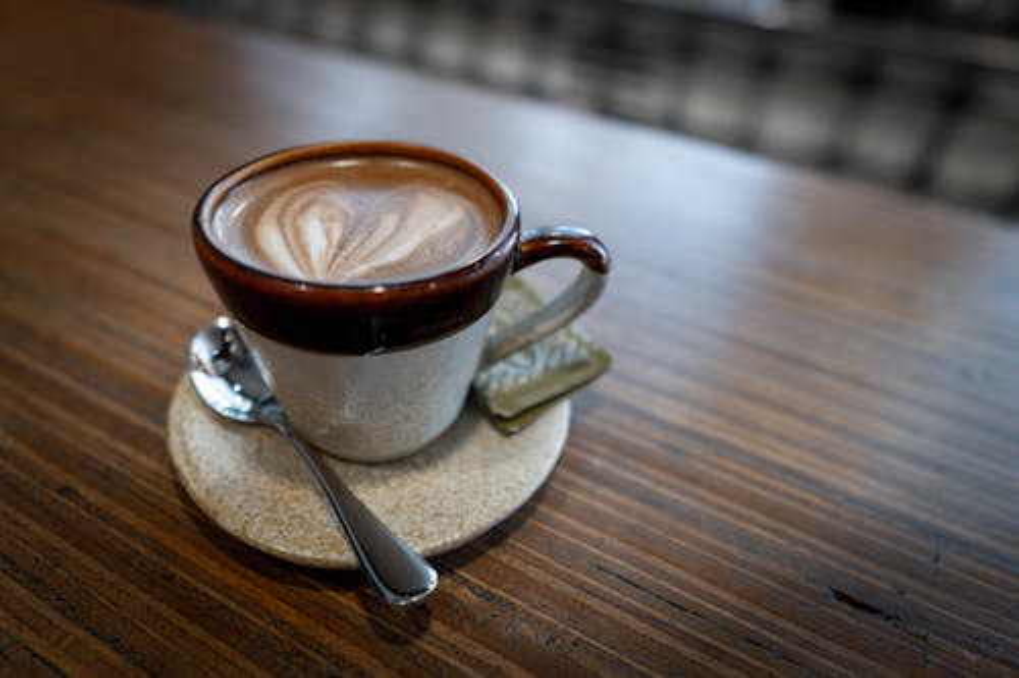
Report the depth value at the round coaster @ column 392, row 489. Use mm. No need to be exact.
286
Is the surface at column 129, row 412 more in the foreground than the ceramic cup @ column 396, row 326?
no
Determine whether the teaspoon @ column 261, row 406 is positioned at a distance of less than 410 millimeters from the camera.
yes
What's the range from the camera to the surface at column 80, row 463 in mm? No need to be exact.
299
which of the surface at column 1009, row 416 and the surface at column 204, row 438 does the camera see from farther away
surface at column 1009, row 416
